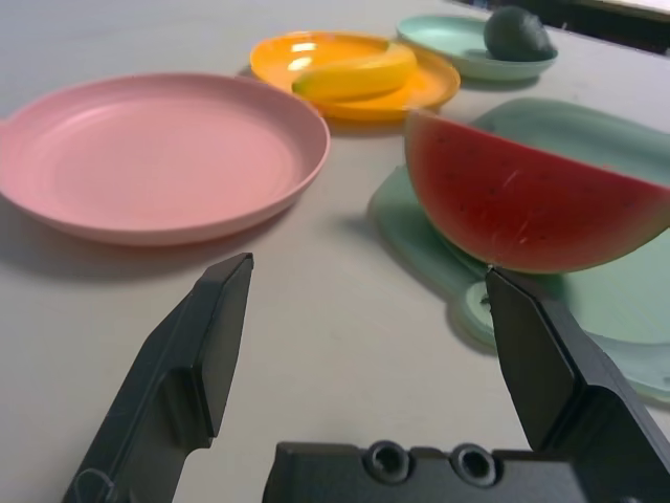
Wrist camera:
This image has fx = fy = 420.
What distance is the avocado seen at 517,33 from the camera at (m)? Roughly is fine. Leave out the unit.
0.50
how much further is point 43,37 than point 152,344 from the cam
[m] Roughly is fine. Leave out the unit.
0.35
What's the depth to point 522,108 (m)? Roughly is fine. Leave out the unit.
0.41
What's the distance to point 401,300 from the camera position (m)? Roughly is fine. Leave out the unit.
0.21
